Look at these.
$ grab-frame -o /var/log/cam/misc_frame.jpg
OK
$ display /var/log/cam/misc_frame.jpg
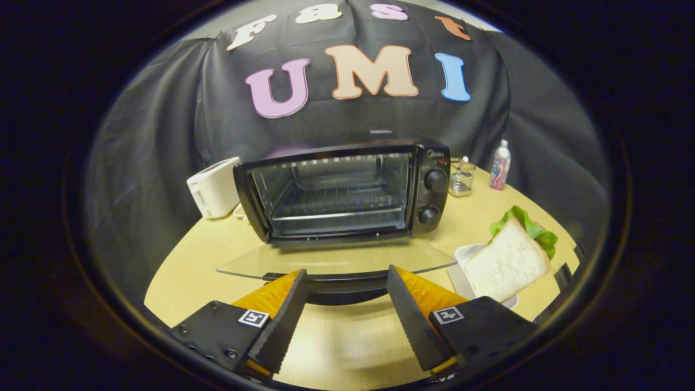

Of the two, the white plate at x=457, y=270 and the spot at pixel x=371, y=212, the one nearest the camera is the white plate at x=457, y=270.
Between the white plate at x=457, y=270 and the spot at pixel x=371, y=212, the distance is 19.0 centimeters.
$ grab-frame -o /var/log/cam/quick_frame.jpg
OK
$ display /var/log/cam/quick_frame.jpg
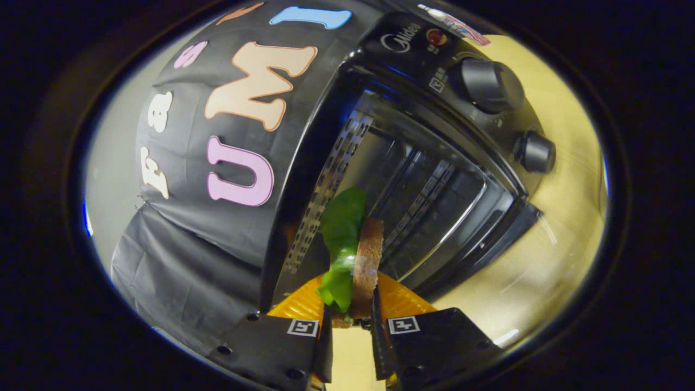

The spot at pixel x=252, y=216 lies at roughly 69.0 centimeters from the camera.
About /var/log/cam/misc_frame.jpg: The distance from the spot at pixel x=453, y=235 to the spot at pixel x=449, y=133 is 61.3 centimeters.
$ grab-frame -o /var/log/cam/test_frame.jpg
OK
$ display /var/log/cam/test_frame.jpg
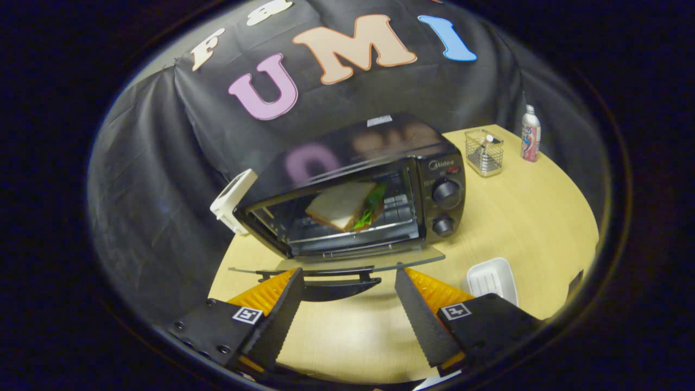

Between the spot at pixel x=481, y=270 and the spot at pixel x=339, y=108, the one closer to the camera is the spot at pixel x=481, y=270.
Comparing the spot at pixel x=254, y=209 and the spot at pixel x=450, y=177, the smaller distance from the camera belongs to the spot at pixel x=450, y=177.
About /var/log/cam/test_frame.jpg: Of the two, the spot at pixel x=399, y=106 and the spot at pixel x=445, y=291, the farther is the spot at pixel x=399, y=106.
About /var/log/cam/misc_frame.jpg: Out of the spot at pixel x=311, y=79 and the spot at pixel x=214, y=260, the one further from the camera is the spot at pixel x=311, y=79.
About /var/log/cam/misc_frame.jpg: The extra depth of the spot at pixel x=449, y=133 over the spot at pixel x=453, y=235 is 34.6 centimeters.
